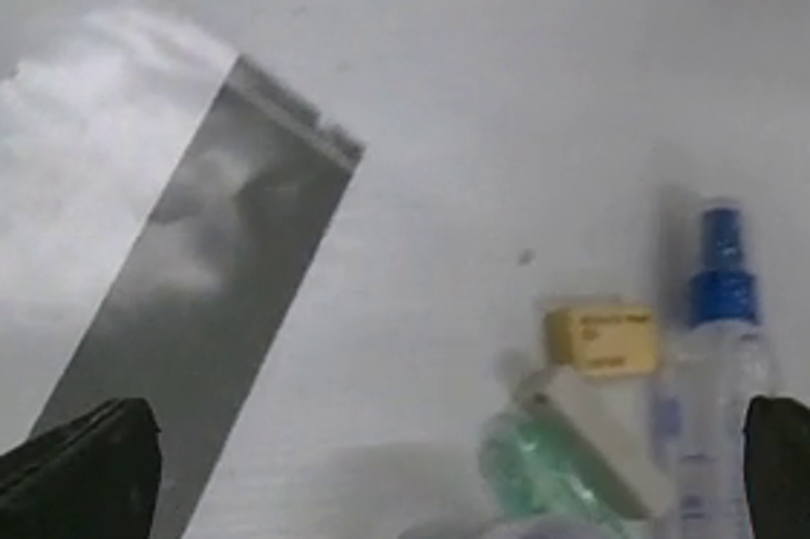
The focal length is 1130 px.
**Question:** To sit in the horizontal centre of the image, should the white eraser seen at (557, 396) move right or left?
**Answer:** left

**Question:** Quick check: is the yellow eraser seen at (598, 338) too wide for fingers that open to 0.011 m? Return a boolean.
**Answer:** true

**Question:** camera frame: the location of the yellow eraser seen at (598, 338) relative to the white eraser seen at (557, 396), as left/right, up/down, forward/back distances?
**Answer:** right by 0.013 m, then up by 0.016 m, then forward by 0.017 m

